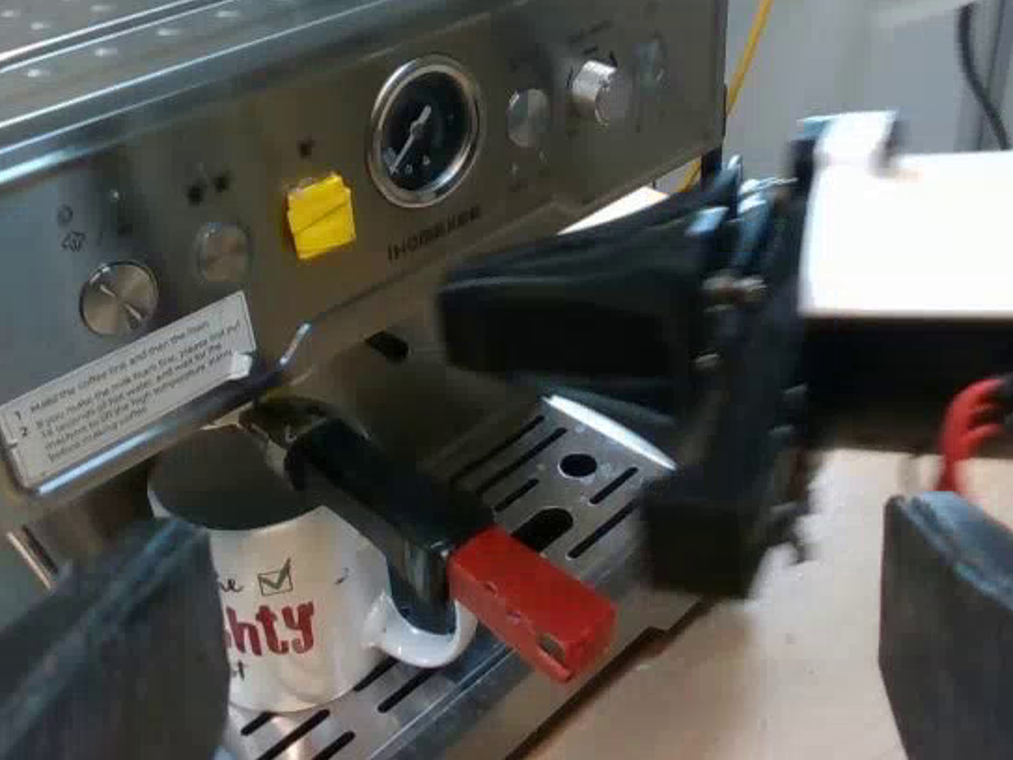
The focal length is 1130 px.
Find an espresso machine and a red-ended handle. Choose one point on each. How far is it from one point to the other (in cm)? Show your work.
Espresso machine: at (221, 120), depth ~ 29.0 cm
Red-ended handle: at (536, 609), depth ~ 29.4 cm
Gap across the image ~ 15.0 cm
Depth gap = 29.4 - 29.0 = 0.4 cm
Straight-line distance = sqrt(gap across the image**2 + depth gap**2) = sqrt(15.0**2 + 0.4**2) = 15.0 cm
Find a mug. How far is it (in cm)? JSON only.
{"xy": [312, 619], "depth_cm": 41.8}
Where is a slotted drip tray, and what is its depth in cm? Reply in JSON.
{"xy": [562, 484], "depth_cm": 54.5}
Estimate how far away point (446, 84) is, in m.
0.34
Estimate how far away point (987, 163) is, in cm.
22.5
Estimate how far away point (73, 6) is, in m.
0.32
